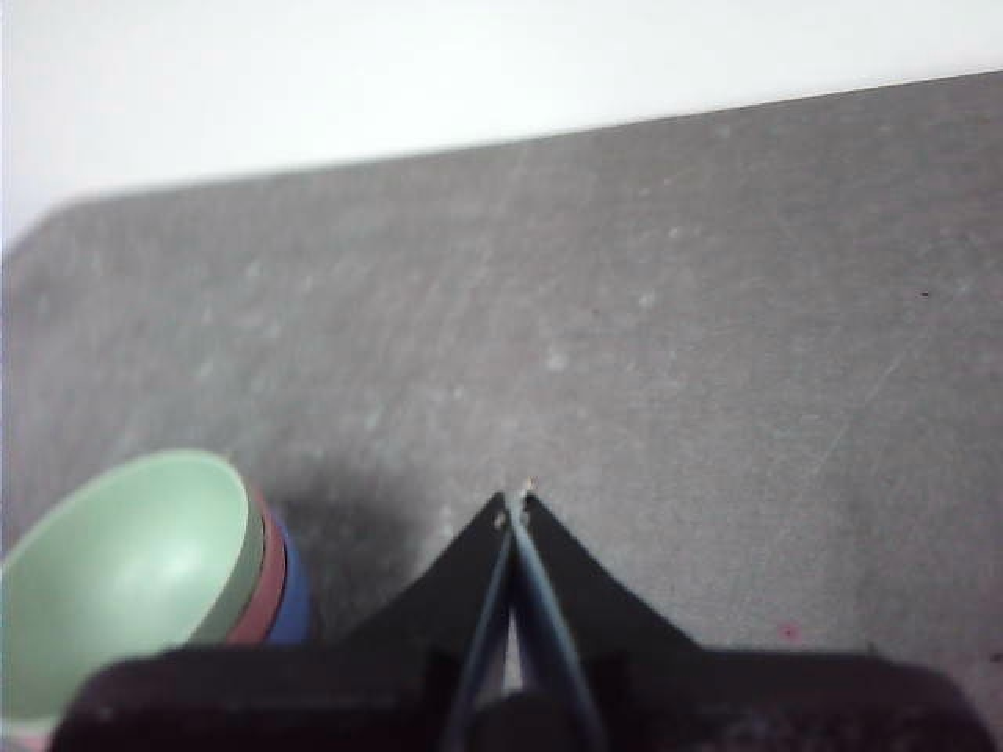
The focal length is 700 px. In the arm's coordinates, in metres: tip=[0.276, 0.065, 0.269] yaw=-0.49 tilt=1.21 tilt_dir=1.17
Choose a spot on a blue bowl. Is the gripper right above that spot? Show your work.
Blue bowl: pixel (290, 627)
Where the gripper would land: below the image
Error right in the image: about -0.158 m
Error up in the image: about 0.097 m
Image right, in the arm's axes = (cos(yaw), sin(yaw)) = (cos(-0.49), sin(-0.49)) = (0.882, -0.471)
Image up, in the arm's axes = (-sin(yaw), cos(yaw)) = (0.471, 0.882)
Move = error right * image right + error up * image up = -0.158 * (0.882, -0.471) + 0.097 * (0.471, 0.882) = (-0.094, 0.160) m
New position = tip + move = (0.276, 0.065) + (-0.094, 0.160) = (0.182, 0.225) m
Length of the move = sqrt((-0.094)^2 + 0.160^2) = 0.186 m
Lined up (within 0.02 m)? 0.186 >= 0.02, so no
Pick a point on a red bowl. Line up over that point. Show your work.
Red bowl: pixel (253, 627)
Where the gripper would land: below the image
Error right in the image: about -0.161 m
Error up in the image: about 0.082 m
Image right, in the arm's axes = (cos(yaw), sin(yaw)) = (cos(-0.49), sin(-0.49)) = (0.882, -0.471)
Image up, in the arm's axes = (-sin(yaw), cos(yaw)) = (0.471, 0.882)
Move = error right * image right + error up * image up = -0.161 * (0.882, -0.471) + 0.082 * (0.471, 0.882) = (-0.103, 0.148) m
New position = tip + move = (0.276, 0.065) + (-0.103, 0.148) = (0.173, 0.213) m
Length of the move = sqrt((-0.103)^2 + 0.148^2) = 0.180 m
Lined up before moving (within 0.02 m)? 0.180 >= 0.02, so no
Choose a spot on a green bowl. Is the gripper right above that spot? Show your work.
Green bowl: pixel (144, 563)
Where the gripper would land: below the image
Error right in the image: about -0.262 m
Error up in the image: about 0.148 m
Image right, in the arm's axes = (cos(yaw), sin(yaw)) = (cos(-0.49), sin(-0.49)) = (0.882, -0.471)
Image up, in the arm's axes = (-sin(yaw), cos(yaw)) = (0.471, 0.882)
Move = error right * image right + error up * image up = -0.262 * (0.882, -0.471) + 0.148 * (0.471, 0.882) = (-0.161, 0.254) m
New position = tip + move = (0.276, 0.065) + (-0.161, 0.254) = (0.115, 0.319) m
Length of the move = sqrt((-0.161)^2 + 0.254^2) = 0.301 m
Lined up (within 0.02 m)? 0.301 >= 0.02, so no
